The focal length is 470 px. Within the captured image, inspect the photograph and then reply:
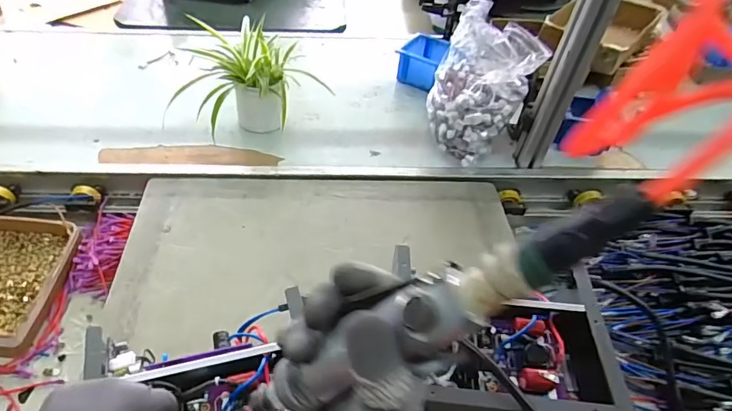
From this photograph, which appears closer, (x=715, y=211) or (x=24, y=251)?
(x=24, y=251)

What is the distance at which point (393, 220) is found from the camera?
2.501 feet

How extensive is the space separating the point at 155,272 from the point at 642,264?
0.735 m

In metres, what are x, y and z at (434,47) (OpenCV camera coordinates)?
(0.143, -0.340, 1.062)

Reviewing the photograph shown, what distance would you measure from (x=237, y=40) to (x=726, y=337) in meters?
0.937

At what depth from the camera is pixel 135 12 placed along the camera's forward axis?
1.200m

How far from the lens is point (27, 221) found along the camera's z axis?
28.89 inches

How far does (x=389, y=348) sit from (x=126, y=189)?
0.714m

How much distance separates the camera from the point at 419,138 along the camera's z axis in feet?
2.933

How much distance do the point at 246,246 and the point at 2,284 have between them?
37.3cm

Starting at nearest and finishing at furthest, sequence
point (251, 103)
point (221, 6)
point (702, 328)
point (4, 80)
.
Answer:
point (702, 328) → point (251, 103) → point (4, 80) → point (221, 6)

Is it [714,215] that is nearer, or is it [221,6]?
[714,215]

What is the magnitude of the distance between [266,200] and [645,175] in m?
0.676

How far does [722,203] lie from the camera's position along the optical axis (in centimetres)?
90.8

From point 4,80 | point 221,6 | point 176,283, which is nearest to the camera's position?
point 176,283

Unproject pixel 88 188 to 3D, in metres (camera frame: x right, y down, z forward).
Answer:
(-0.479, -0.029, 0.771)

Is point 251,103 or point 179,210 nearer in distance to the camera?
point 179,210

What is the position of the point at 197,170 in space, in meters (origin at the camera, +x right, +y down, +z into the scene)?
(-0.296, -0.061, 0.802)

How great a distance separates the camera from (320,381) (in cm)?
28.0

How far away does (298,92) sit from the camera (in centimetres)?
100.2

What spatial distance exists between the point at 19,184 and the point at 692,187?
117.5cm

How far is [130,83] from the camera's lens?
1.008 m

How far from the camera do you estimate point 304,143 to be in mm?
875
